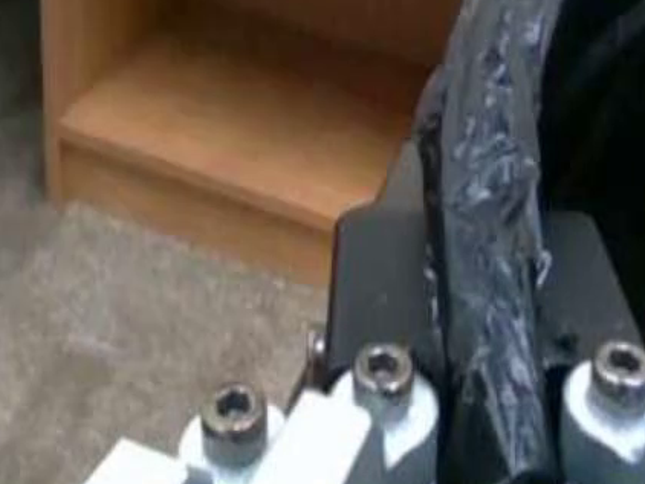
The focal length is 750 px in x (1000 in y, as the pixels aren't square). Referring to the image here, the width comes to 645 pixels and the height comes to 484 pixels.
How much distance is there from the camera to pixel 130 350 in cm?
62.2

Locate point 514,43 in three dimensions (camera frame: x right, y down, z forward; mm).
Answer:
(31, -24, 118)

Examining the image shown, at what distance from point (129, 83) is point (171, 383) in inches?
10.58

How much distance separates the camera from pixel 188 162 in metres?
0.69

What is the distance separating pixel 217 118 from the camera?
2.459 ft

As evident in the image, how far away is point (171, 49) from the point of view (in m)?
0.82

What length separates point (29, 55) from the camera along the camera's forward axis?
89.6 centimetres

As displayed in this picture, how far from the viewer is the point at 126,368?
0.61m

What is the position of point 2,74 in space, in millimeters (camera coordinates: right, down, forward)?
(-358, -143, 861)

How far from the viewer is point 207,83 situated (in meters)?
0.79

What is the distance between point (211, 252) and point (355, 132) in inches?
6.99

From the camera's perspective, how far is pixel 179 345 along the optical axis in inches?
24.91

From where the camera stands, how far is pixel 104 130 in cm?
69.9

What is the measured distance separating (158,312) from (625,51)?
531 millimetres

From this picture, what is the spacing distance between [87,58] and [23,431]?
283mm

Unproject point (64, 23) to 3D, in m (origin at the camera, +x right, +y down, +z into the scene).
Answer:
(-0.223, -0.144, 0.662)

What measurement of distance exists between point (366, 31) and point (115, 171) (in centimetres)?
35.2

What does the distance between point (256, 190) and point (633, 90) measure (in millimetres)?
511
